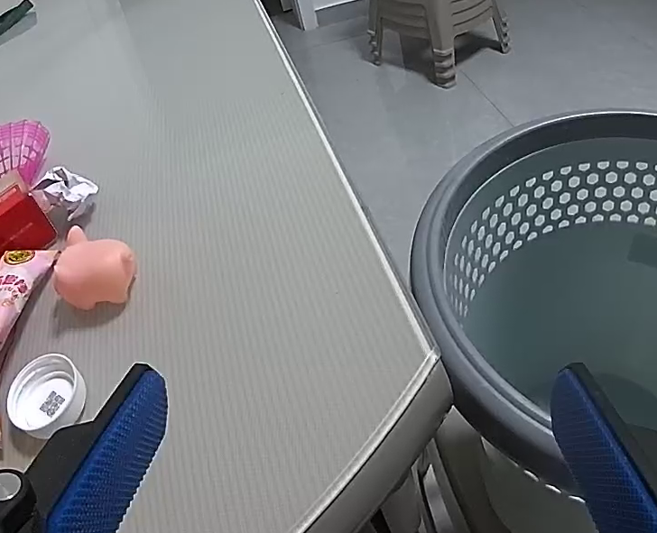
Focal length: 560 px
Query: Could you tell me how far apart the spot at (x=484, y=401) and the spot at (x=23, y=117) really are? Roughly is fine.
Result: They're about 0.50 meters apart.
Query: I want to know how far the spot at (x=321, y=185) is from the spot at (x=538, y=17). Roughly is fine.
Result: Approximately 2.17 meters.
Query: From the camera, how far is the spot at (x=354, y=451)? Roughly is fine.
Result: 0.19 meters, roughly.
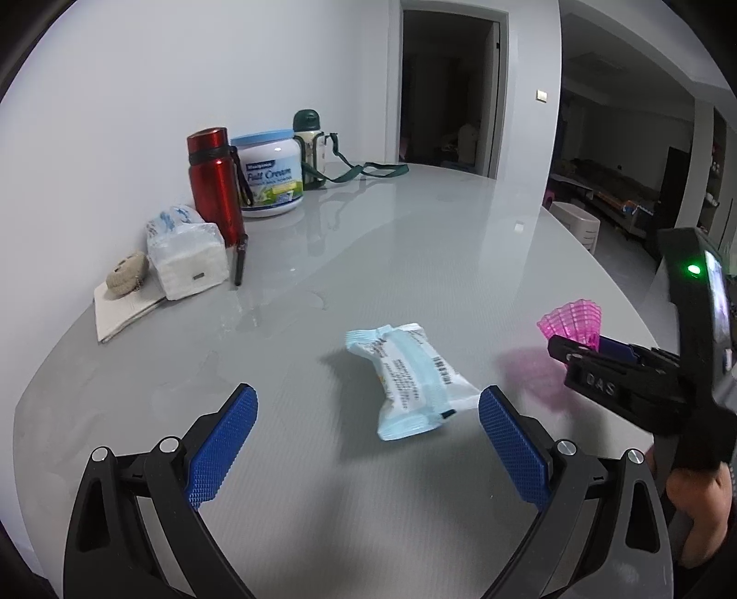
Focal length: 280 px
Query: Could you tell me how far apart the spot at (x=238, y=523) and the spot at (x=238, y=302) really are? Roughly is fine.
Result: They're about 0.23 meters apart.
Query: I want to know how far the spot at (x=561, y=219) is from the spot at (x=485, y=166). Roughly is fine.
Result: Approximately 1.02 meters.
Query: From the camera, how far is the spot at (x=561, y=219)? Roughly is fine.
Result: 1.32 meters, roughly.
